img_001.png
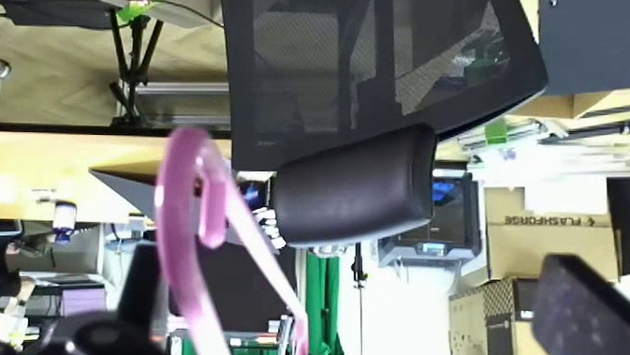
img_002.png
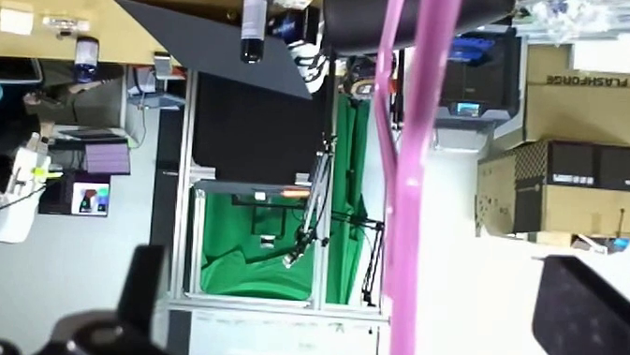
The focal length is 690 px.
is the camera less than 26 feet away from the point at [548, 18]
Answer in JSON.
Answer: {"value": true}
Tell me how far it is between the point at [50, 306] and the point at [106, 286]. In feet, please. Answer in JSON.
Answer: {"value_ft": 1.3}
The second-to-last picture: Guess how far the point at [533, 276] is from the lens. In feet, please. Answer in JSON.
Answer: {"value_ft": 12.5}
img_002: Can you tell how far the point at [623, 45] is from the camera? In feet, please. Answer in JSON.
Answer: {"value_ft": 12.3}
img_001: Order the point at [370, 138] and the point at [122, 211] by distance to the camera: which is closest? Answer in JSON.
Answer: {"value": "point at [370, 138]"}
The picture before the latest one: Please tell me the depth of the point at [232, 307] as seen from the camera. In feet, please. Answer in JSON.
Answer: {"value_ft": 8.8}
